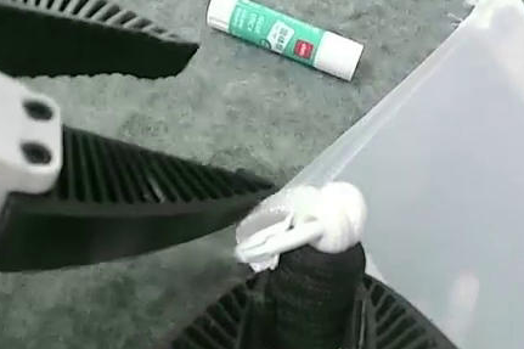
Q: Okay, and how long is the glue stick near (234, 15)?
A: It's about 85 millimeters long.
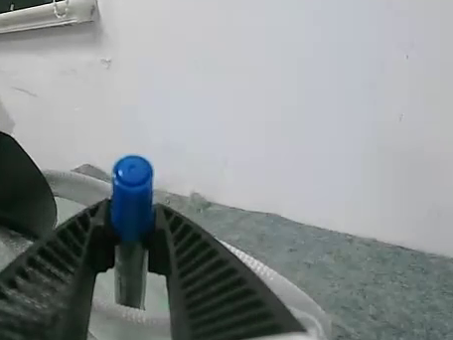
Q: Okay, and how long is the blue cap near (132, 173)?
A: It's about 23 millimeters long.
